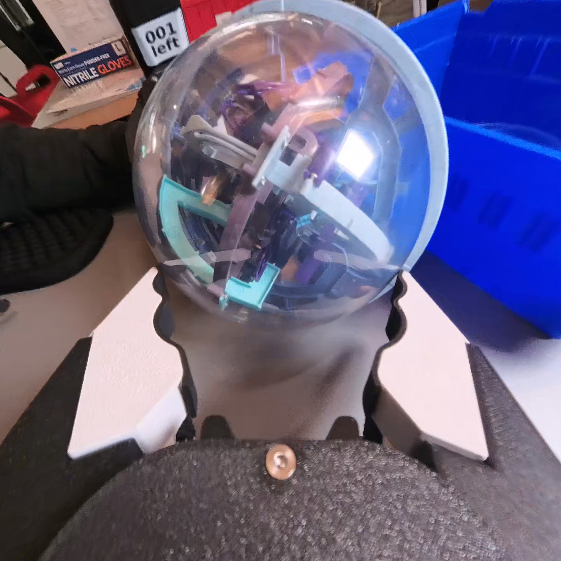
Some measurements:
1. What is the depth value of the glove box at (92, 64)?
About 75.7 centimeters
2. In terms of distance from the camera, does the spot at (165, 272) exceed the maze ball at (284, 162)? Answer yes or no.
Yes
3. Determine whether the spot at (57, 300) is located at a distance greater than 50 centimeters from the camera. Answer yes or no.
No
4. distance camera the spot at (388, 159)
About 10.2 centimeters
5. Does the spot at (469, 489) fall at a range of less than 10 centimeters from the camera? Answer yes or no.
Yes
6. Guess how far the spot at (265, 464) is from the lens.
About 4.9 centimeters
